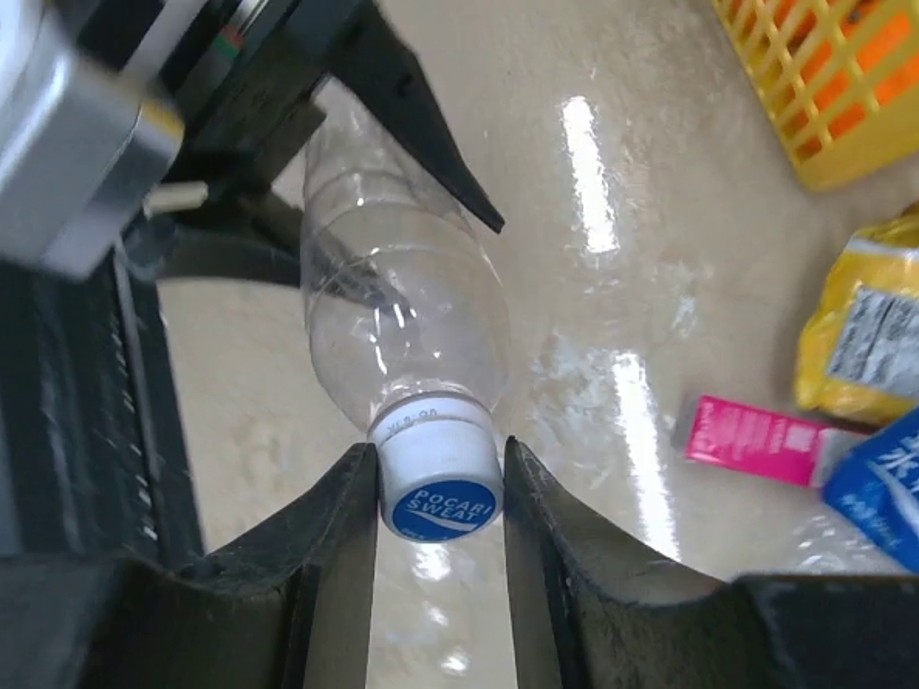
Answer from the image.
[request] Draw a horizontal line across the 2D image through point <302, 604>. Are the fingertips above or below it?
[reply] above
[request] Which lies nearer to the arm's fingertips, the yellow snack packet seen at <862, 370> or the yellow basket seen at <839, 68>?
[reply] yellow basket
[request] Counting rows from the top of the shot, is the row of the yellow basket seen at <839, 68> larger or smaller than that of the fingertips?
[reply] smaller
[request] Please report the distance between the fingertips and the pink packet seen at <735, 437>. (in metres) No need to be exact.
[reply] 0.24
